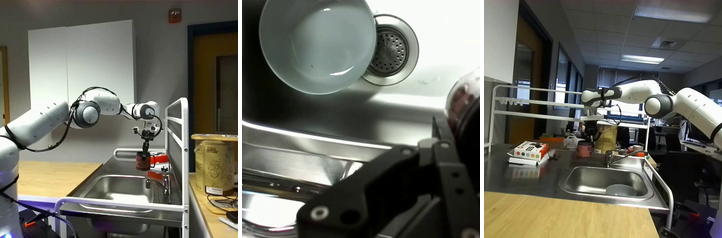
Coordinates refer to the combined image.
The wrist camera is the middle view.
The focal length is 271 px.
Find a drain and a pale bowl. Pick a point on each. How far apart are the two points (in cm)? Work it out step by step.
Drain: at (389, 51), depth: about 46.2 cm
Pale bowl: at (317, 34), depth: about 46.5 cm
Offset in the image plane: about 12.7 cm
Depth offset = 46.5 - 46.2 = 0.3 cm
Straight-line distance = sqrt(offset in the image plane^2 + depth offset^2) = sqrt(12.7^2 + 0.3^2) = 12.7 cm
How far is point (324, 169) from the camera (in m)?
0.346
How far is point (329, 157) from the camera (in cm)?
33.9
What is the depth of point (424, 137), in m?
0.469
